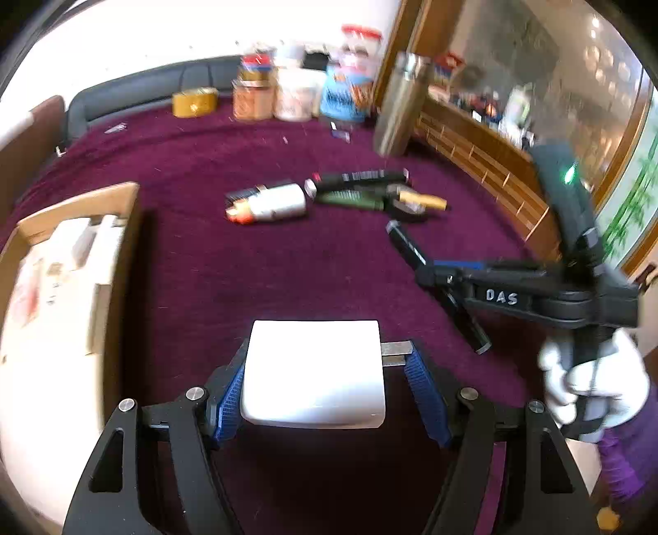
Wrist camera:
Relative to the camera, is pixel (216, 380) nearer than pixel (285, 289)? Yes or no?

Yes

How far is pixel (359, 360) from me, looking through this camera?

~9.2 centimeters

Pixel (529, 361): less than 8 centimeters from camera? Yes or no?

No

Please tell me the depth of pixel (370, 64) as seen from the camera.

~34.0 centimeters

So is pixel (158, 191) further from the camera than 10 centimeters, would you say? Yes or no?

Yes

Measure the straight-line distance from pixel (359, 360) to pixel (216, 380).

~5.4 centimeters

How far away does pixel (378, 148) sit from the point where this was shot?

~38.6 centimeters

